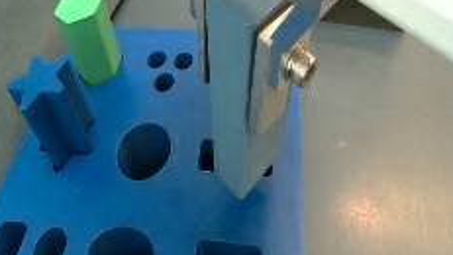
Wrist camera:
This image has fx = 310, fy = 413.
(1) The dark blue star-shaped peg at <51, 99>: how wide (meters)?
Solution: about 0.045 m
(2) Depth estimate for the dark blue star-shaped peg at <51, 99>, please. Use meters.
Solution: about 0.212 m
